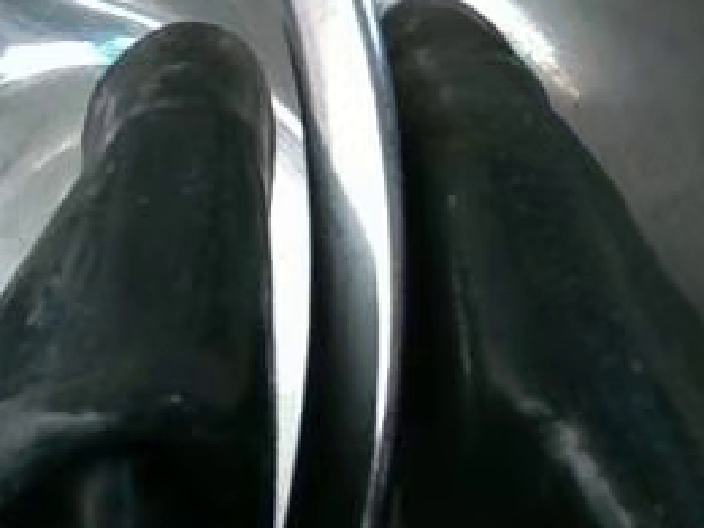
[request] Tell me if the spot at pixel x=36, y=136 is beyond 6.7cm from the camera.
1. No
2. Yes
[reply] 2.
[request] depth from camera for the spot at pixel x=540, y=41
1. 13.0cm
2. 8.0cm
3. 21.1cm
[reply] 1.
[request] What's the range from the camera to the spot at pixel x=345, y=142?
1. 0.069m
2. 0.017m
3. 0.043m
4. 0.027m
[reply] 1.
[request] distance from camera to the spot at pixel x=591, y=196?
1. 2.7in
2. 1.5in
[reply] 1.
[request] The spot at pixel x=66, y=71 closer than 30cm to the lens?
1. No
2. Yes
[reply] 2.
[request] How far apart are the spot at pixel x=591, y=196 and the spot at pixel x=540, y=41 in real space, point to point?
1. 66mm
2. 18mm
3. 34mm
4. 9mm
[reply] 1.
